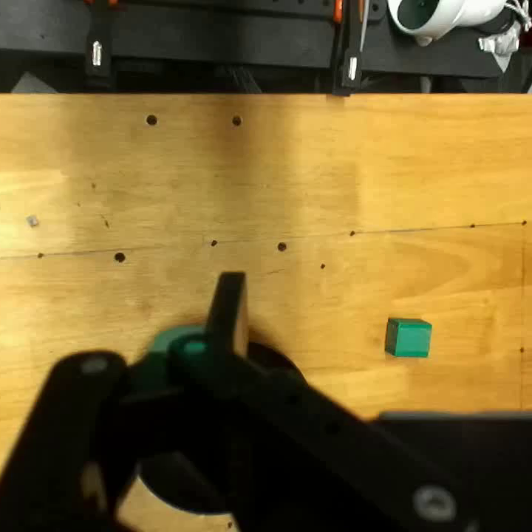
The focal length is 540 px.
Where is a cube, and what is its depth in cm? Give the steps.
Position in the image: (409, 338)
Opposite edges: (385, 336), (430, 340)
Span in the image = sqrt((430 - 385)^2 + (340 - 336)^2) = 45 px
True span ≈ 5.3 cm
Distance = focal length * true span / span in the image = 540 * 5.3 / 45 = 63.6 cm
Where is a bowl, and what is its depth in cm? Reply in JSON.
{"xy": [182, 483], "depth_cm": 49.9}
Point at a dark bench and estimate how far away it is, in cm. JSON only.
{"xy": [237, 37], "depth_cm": 57.5}
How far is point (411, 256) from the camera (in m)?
0.64
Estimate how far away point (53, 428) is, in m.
0.09
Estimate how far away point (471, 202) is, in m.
0.66
